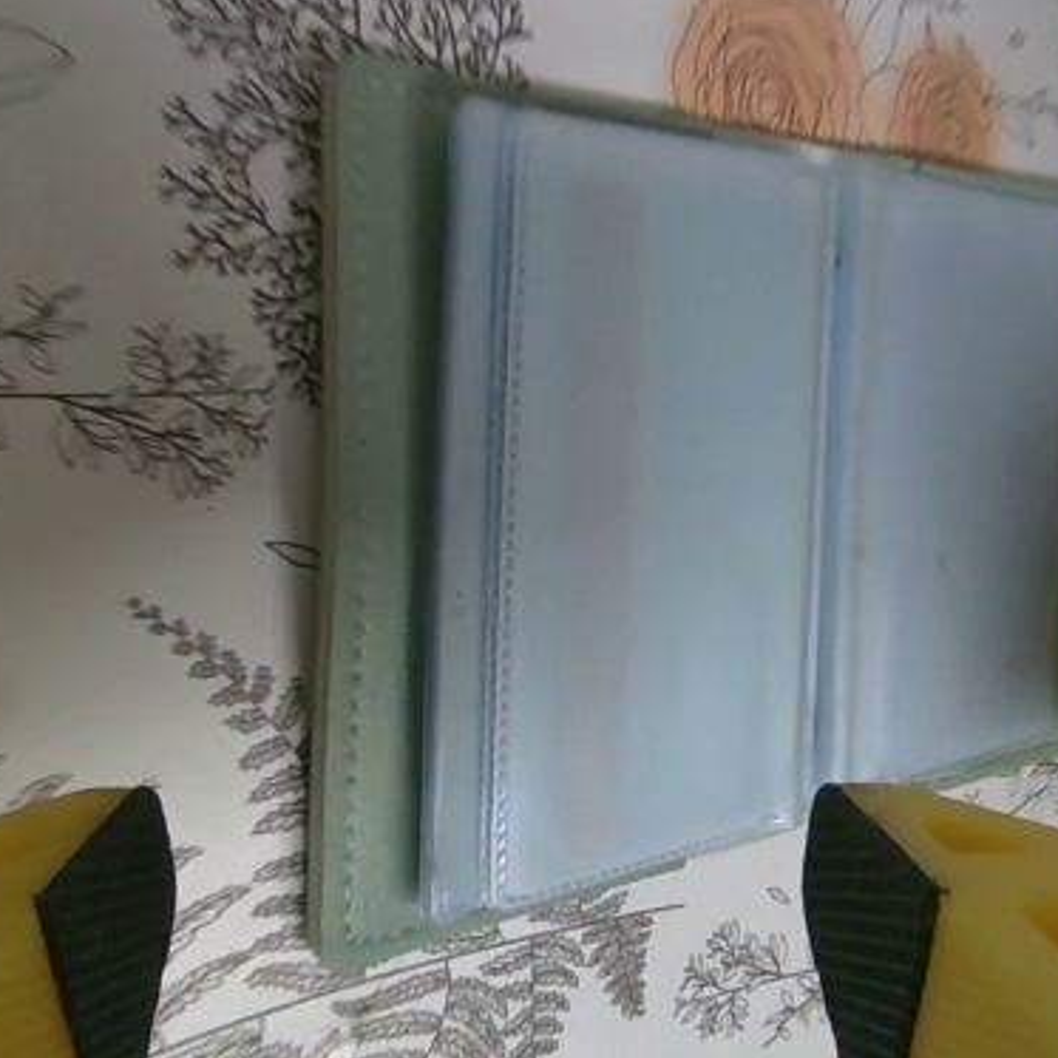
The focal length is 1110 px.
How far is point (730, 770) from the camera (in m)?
0.153
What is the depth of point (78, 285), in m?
0.110
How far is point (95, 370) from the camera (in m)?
0.112
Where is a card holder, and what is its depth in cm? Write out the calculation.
Pixel: (755, 390)
Edge pixels: (747, 839), (762, 144)
Apparent span = sqrt((762 - 747)^2 + (839 - 144)^2) = 695 px
Physical span: about 9.8 cm
Depth = focal length * physical span / apparent span = 1110 * 9.8 / 695 = 15.7 cm
